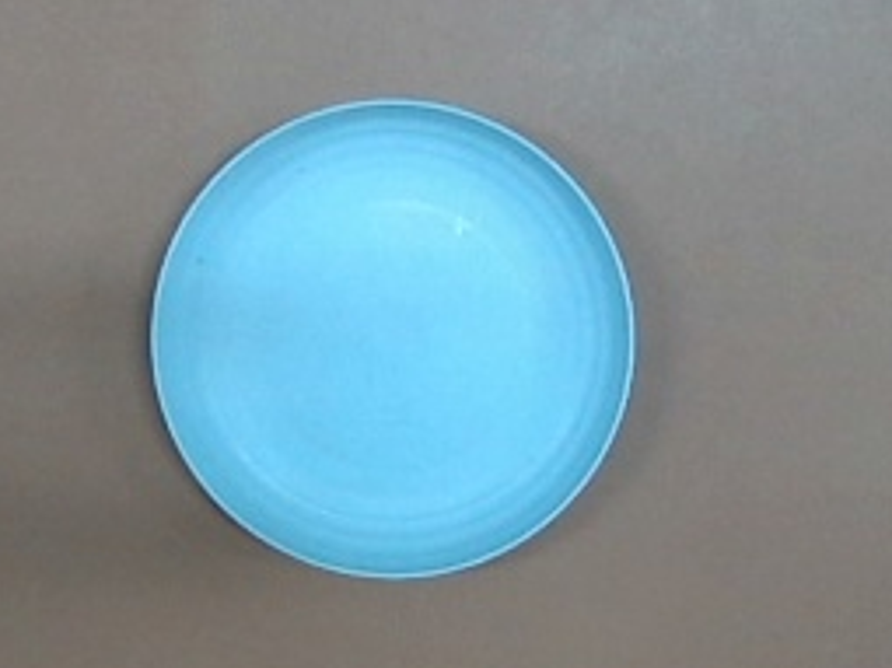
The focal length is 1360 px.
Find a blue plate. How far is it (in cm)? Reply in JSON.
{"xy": [393, 340], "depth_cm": 56.9}
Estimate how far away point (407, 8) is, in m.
0.55
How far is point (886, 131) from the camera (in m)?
0.56
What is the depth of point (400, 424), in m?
0.57
